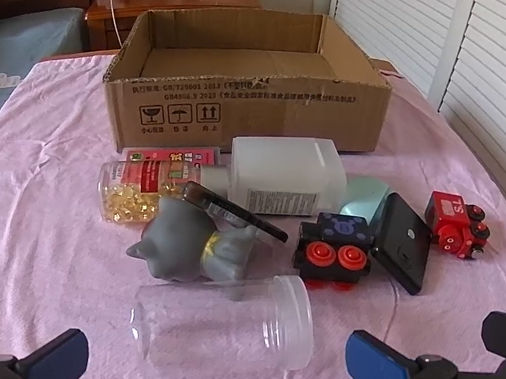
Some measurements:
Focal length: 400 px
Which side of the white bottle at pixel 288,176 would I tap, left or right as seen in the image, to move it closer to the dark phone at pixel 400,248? left
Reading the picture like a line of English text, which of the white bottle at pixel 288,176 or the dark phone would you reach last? the dark phone
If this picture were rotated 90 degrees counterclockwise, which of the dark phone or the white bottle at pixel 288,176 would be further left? the white bottle
